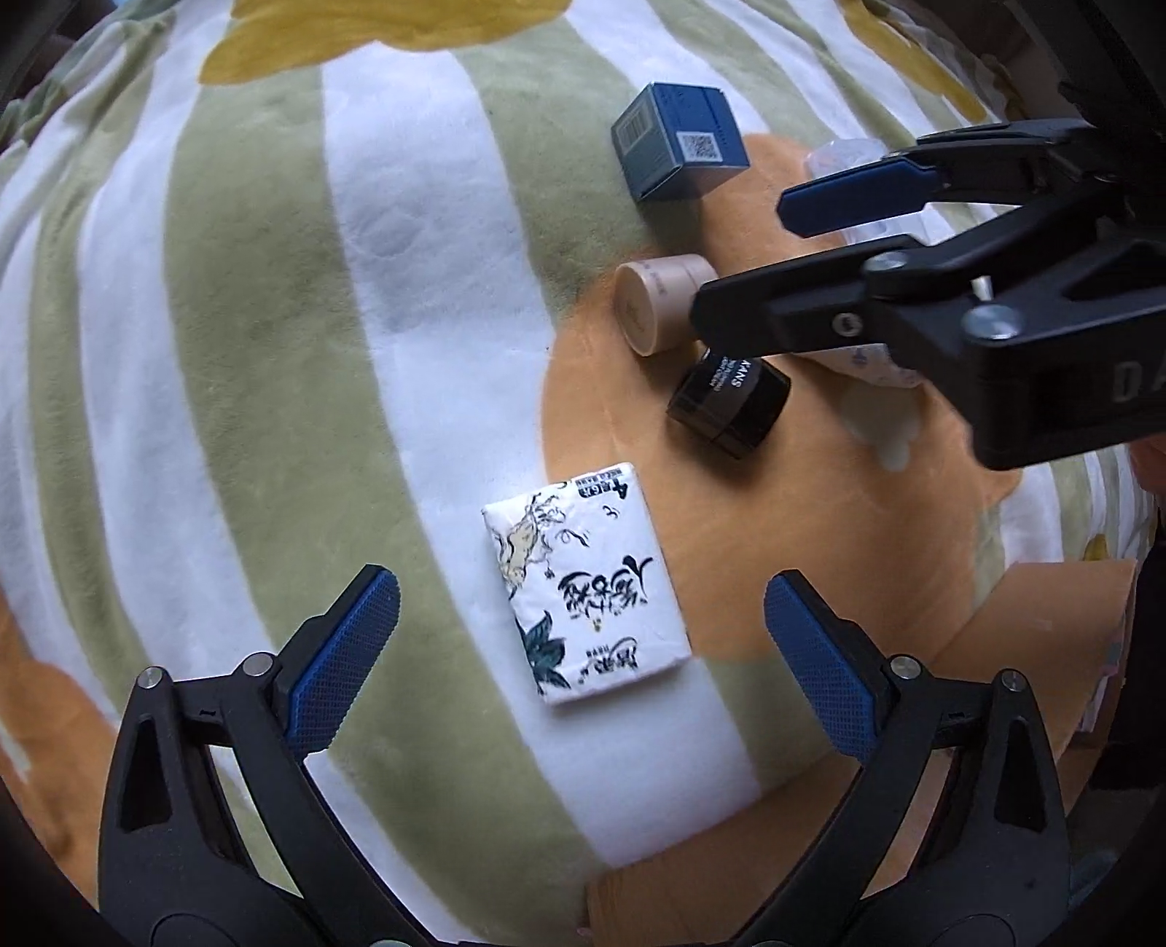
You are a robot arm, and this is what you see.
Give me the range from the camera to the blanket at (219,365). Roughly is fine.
I'd estimate 12 centimetres.
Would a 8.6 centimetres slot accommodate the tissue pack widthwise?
Yes.
